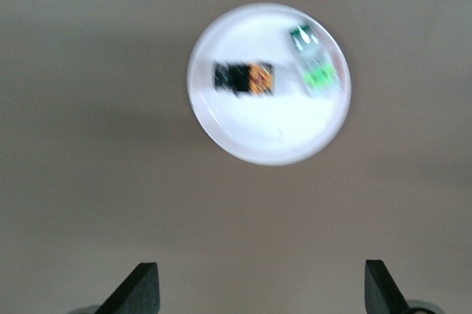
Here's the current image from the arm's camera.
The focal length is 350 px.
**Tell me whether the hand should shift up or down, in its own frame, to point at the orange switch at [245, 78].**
It's up in the gripper's frame.

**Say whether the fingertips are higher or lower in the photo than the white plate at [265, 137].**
In the photo, the fingertips appear lower than the white plate at [265, 137].

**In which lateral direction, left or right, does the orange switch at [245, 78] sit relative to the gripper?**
The orange switch at [245, 78]? left.

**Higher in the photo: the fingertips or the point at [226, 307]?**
In the photo, the fingertips appear higher than the point at [226, 307].

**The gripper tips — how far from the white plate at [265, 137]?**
Approximately 28.5cm.

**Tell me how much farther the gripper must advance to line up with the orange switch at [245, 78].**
23.5cm more.

